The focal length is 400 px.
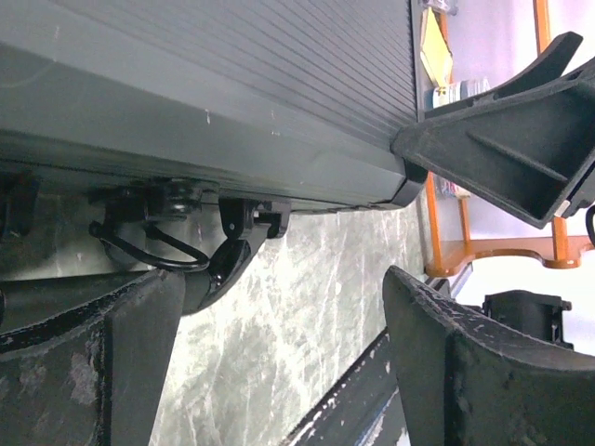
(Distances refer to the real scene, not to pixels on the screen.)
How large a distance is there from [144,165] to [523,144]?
0.168m

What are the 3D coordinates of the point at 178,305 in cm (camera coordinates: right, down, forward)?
(-4.2, 2.9, 14.3)

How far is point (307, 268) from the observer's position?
1.020 feet

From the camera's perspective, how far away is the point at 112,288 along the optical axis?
0.156 m

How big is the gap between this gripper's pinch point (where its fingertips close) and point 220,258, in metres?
0.062

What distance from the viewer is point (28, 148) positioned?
0.085 meters

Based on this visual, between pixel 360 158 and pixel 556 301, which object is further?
pixel 556 301

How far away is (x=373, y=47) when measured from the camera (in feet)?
0.645

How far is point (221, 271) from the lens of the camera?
19.9 centimetres

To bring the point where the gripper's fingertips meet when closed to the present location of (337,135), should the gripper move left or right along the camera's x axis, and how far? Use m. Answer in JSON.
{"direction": "right", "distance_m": 0.022}

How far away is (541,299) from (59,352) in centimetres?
47.9

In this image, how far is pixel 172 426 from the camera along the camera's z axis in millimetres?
202

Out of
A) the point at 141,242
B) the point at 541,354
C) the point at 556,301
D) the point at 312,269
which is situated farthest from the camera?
the point at 556,301

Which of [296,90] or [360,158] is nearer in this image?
[296,90]

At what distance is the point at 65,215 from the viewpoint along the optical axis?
6.54 inches

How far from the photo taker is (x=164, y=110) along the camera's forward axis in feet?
0.306

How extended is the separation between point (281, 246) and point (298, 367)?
9.0 centimetres

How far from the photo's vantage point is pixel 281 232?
21.2 centimetres

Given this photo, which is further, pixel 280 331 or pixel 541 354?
pixel 280 331

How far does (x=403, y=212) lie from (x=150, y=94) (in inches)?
16.83

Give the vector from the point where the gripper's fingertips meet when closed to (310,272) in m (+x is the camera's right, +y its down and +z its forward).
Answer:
(0.016, 0.020, 0.164)

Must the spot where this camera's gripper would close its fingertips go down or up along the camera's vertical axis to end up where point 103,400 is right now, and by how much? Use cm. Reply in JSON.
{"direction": "down", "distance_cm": 2.1}

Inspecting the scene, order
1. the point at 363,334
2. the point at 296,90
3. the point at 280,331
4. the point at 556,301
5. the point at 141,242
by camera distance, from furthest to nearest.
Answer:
the point at 556,301, the point at 363,334, the point at 280,331, the point at 141,242, the point at 296,90

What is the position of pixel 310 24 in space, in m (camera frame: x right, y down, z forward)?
(0.005, -0.074, 0.149)

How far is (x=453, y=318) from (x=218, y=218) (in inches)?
6.54

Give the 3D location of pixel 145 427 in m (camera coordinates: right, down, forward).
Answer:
(-0.043, 0.058, 0.112)

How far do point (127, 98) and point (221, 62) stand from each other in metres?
0.033
